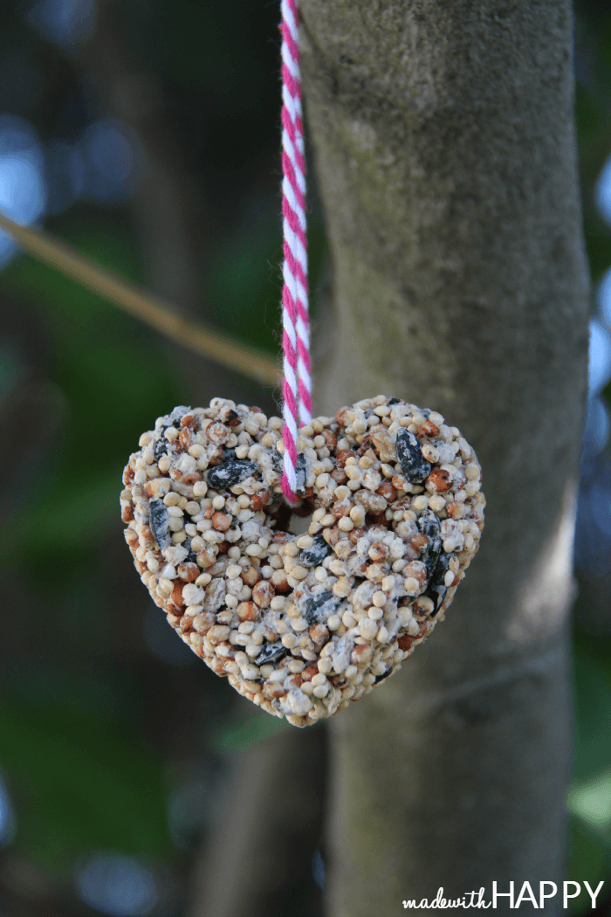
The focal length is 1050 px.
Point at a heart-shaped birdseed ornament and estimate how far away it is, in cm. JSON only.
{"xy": [316, 574], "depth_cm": 19.5}
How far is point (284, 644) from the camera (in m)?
0.193
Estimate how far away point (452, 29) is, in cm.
20.0
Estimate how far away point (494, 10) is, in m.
0.200
